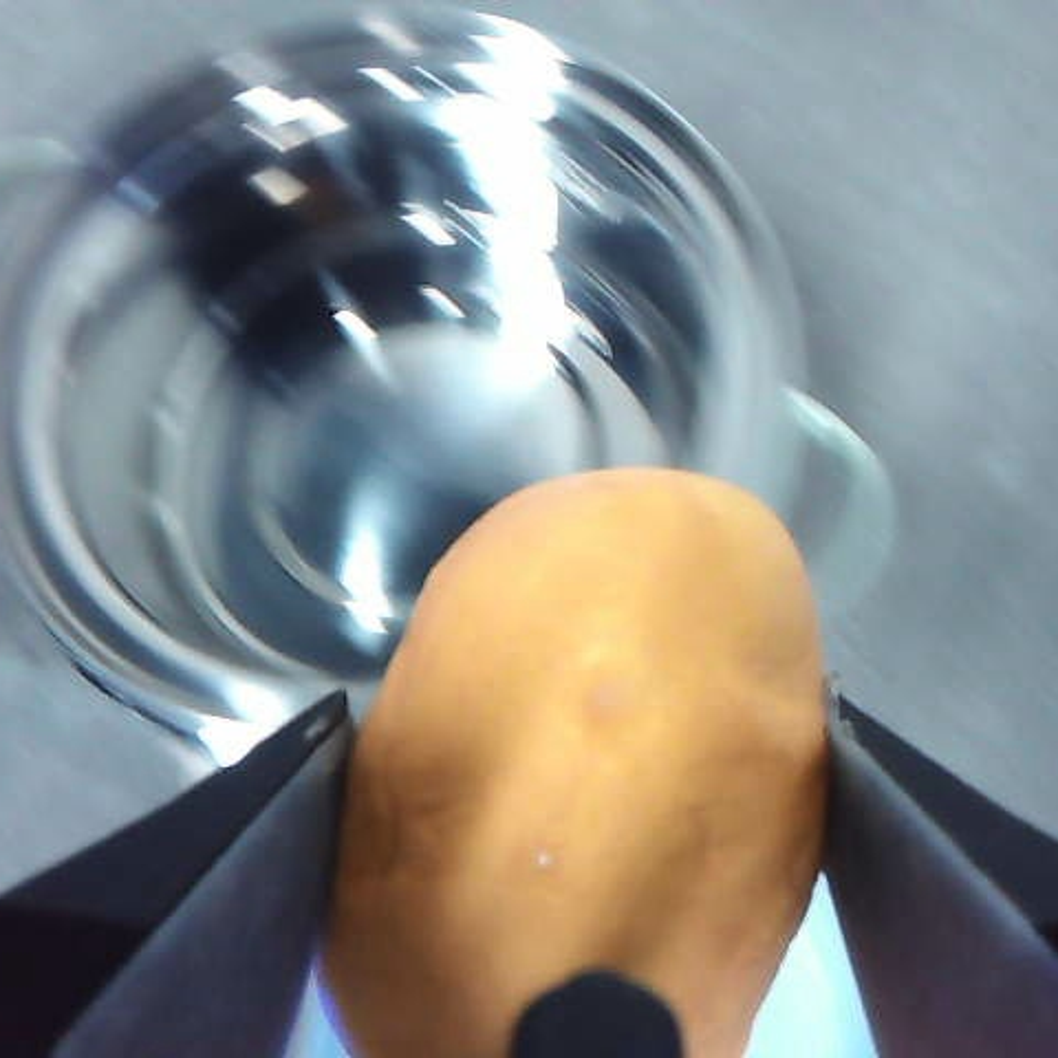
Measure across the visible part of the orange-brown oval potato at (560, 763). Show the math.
Actual size ≈ 5.4 cm
Edge pixels: (353, 763), (823, 763)
Apparent size = 823 − 353 = 470 px
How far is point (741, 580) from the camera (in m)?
0.113
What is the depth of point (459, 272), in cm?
38.3
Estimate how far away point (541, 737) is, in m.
0.098
